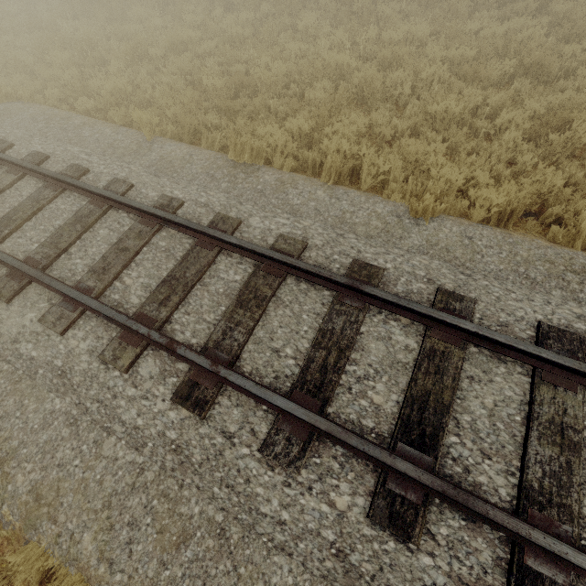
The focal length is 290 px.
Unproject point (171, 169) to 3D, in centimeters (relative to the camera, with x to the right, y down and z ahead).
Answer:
(-222, -225, 536)

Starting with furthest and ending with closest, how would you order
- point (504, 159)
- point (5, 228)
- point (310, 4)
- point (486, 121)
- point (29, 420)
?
point (310, 4), point (486, 121), point (504, 159), point (5, 228), point (29, 420)

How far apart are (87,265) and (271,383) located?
3.16 metres

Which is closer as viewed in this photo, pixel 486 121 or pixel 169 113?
pixel 486 121

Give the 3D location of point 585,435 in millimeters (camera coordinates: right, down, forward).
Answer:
(2687, 1308, 2691)

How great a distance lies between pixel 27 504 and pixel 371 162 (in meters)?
6.46

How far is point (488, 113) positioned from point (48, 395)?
8.91 meters

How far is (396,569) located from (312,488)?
33.2 inches

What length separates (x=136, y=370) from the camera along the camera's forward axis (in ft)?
10.9

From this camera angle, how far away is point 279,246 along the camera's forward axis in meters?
4.00

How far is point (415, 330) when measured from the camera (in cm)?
332

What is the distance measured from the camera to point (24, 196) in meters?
5.04

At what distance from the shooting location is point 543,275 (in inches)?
147

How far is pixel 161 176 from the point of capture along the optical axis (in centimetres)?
519

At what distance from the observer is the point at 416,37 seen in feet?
25.2

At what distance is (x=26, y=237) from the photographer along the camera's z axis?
4.53m

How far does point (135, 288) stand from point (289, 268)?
208 centimetres

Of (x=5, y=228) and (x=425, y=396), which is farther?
(x=5, y=228)

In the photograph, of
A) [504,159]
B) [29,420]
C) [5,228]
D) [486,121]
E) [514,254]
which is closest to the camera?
[29,420]

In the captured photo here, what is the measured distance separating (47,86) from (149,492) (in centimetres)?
1058

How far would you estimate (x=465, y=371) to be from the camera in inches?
120

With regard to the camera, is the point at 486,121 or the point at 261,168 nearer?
the point at 261,168

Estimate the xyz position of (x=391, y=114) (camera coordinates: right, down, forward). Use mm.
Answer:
(2135, -3863, 6355)
